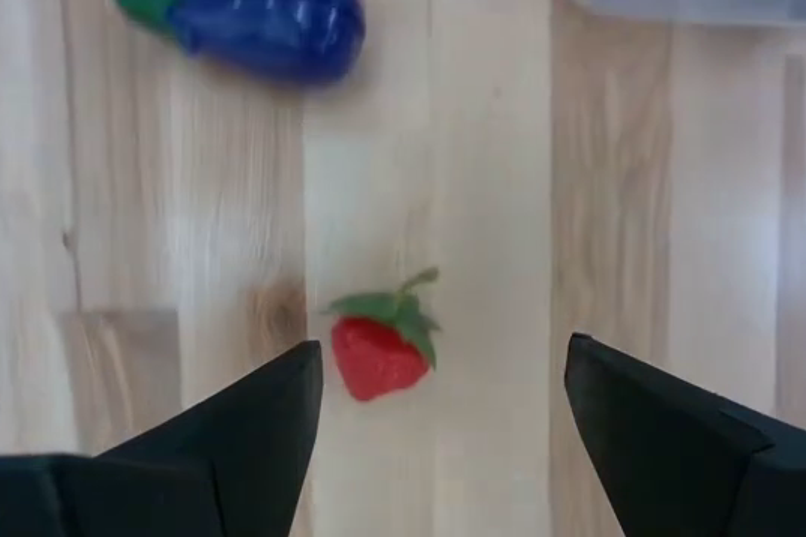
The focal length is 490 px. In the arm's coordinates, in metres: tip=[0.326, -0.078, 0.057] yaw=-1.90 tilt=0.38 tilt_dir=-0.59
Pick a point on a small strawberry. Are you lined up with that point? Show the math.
Small strawberry: pixel (380, 345)
Going straight down, the gripper lands at: (419, 341)
Error right in the image ≈ -0.011 m
Error up in the image ≈ -0.001 m
Image right, in the arm's axes = (cos(yaw), sin(yaw)) = (cos(-1.90), sin(-1.90)) = (-0.323, -0.946)
Image up, in the arm's axes = (-sin(yaw), cos(yaw)) = (0.946, -0.323)
Move = error right * image right + error up * image up = -0.011 * (-0.323, -0.946) + (-0.001) * (0.946, -0.323) = (0.003, 0.011) m
Goal = tip + move = (0.326, -0.078) + (0.003, 0.011) = (0.329, -0.067) m
Length of the move = sqrt(0.003^2 + 0.011^2) = 0.011 m
Lined up (within 0.02 m)? 0.011 < 0.02, so yes
